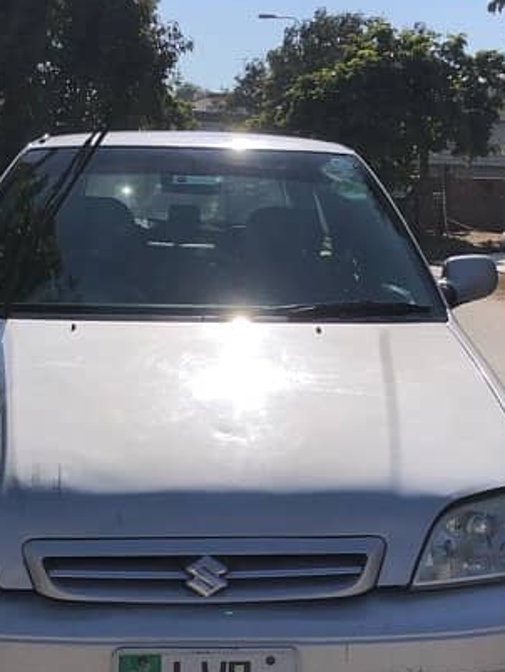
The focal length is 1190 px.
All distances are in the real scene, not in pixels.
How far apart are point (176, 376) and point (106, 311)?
58 centimetres

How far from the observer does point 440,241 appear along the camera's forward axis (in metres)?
32.1

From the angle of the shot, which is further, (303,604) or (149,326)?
(149,326)

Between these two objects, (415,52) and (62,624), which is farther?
(415,52)

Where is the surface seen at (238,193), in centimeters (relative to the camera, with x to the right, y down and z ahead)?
(-5, -50, 426)

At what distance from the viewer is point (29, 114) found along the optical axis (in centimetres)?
3501

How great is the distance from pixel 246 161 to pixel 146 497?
82.0 inches

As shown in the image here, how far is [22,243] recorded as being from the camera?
396 centimetres

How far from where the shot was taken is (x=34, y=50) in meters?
33.8

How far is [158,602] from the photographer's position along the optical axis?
2.46 m

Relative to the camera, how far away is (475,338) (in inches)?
473

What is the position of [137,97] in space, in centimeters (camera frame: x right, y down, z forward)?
(-346, -717, 3641)

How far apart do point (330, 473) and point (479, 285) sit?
1.96 meters

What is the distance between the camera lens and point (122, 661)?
241 centimetres

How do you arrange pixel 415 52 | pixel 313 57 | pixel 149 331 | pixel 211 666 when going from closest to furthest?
1. pixel 211 666
2. pixel 149 331
3. pixel 415 52
4. pixel 313 57

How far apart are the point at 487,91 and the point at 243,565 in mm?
28991

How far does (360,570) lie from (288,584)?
161mm

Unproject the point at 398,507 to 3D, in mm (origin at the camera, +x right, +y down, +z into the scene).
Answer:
(322, 377, 2611)

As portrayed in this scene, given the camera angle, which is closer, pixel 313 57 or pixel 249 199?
pixel 249 199

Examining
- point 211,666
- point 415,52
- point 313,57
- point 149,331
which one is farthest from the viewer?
point 313,57

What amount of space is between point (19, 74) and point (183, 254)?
31.5 metres

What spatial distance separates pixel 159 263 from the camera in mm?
3919

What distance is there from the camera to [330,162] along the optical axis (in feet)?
14.7
